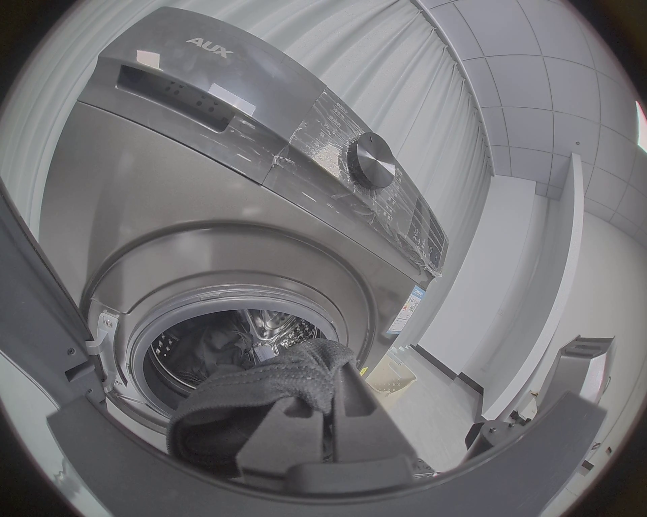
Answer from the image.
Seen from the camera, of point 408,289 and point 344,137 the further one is point 408,289.
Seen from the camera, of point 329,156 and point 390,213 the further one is point 390,213.
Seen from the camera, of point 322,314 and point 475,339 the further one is point 475,339.
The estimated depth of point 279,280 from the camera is 7.3 inches.
